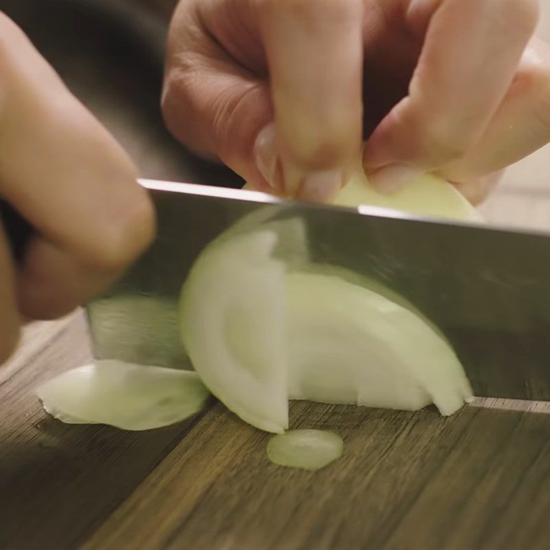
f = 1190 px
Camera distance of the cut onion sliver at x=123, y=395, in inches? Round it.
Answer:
9
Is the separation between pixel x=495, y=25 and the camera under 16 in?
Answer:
Yes.
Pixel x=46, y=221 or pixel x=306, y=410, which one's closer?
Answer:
pixel x=46, y=221
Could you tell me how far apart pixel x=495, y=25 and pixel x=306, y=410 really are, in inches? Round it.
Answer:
3
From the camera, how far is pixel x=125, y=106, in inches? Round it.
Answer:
13
